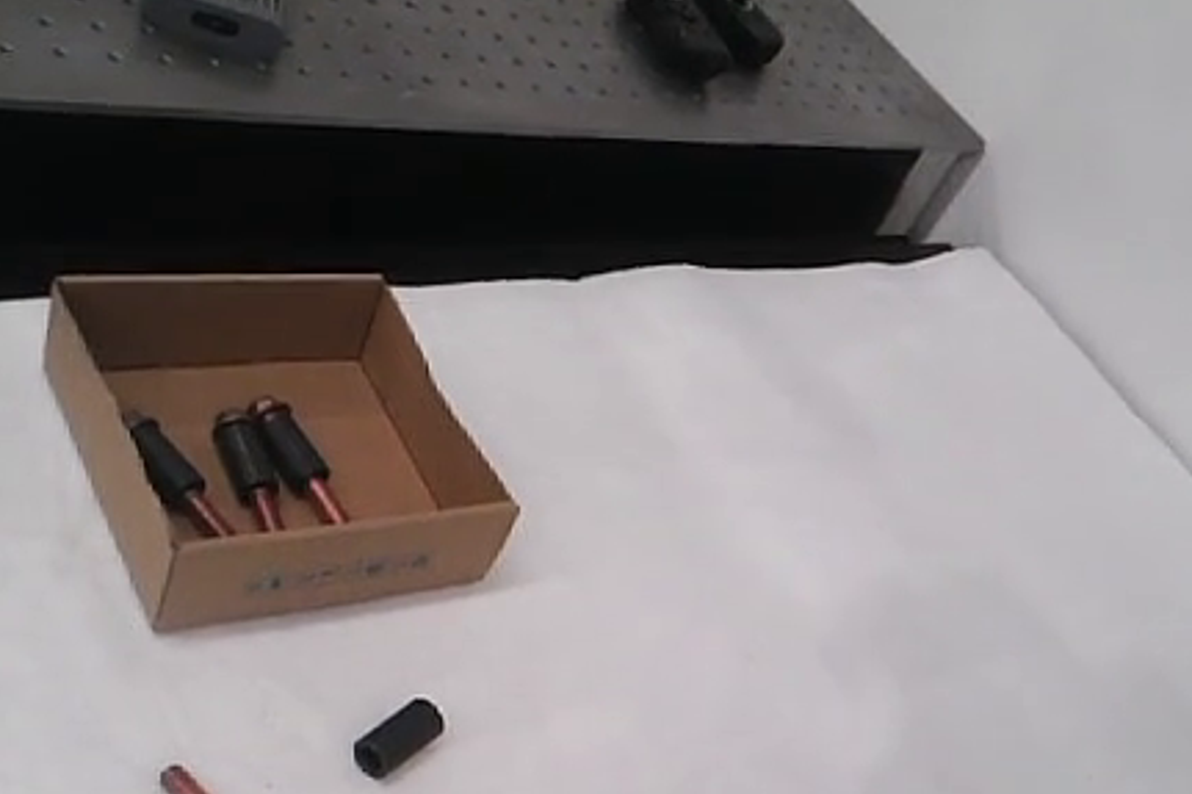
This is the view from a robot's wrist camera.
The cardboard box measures 16.0 centimetres across.
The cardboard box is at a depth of 61.6 centimetres.
